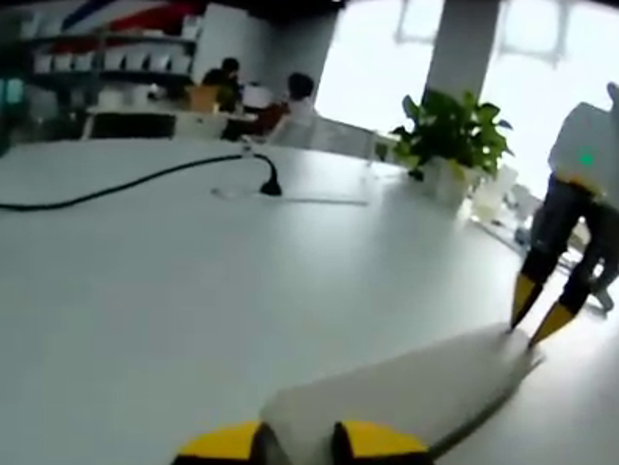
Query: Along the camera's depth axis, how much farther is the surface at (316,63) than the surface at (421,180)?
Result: ~9.4 ft
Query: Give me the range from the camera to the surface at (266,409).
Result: ~0.4 ft
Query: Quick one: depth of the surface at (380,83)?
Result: ~10.8 ft
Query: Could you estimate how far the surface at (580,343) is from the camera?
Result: ~1.0 ft
